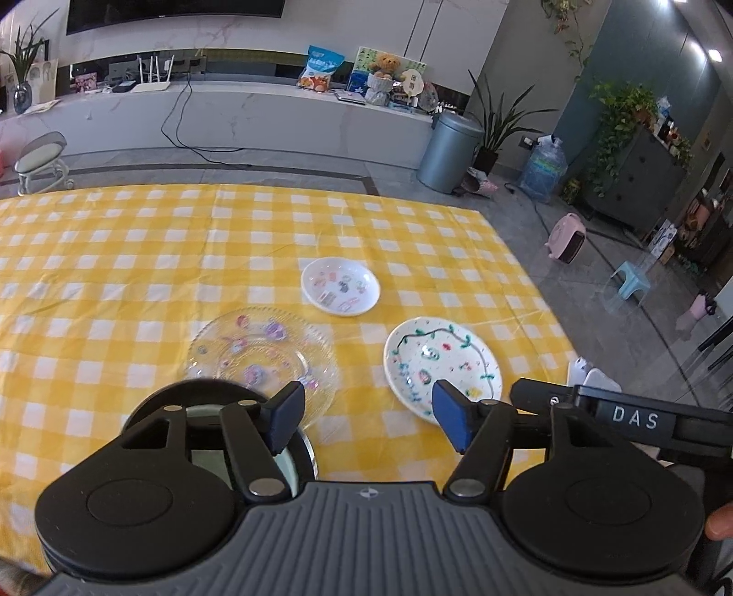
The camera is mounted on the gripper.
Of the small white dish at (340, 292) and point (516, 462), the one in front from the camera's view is point (516, 462).
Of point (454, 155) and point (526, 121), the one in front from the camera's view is point (454, 155).
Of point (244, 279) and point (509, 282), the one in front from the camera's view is point (244, 279).
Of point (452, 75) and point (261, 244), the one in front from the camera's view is point (261, 244).
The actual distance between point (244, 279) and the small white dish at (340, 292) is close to 5 in.
